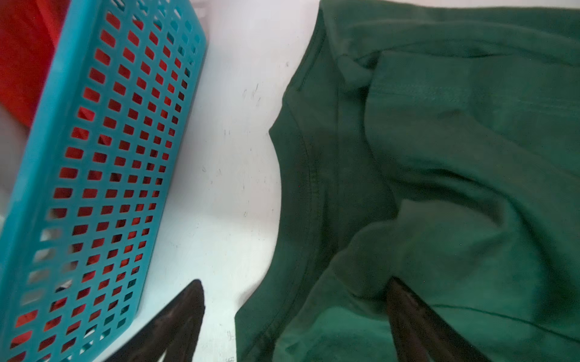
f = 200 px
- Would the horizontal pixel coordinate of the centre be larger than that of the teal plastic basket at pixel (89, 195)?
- yes
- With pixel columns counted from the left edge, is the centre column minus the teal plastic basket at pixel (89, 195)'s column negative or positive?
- positive
